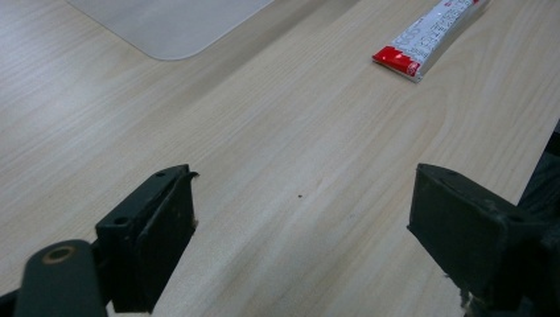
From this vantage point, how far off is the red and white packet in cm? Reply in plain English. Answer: Seen from the camera, the red and white packet lies at a depth of 18.6 centimetres.
